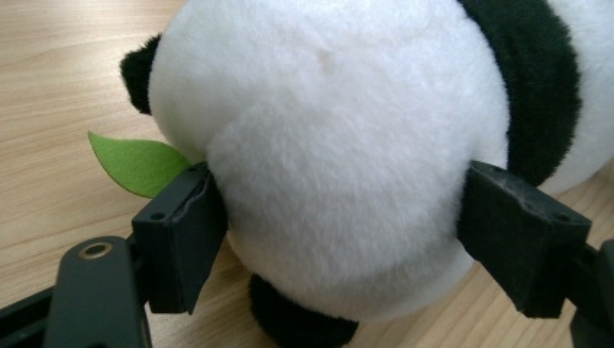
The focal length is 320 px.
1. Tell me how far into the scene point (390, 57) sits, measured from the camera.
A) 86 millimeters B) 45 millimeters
A)
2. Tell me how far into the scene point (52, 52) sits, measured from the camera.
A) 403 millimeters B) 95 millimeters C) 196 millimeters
C)
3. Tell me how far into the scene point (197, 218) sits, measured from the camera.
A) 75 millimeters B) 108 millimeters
A)
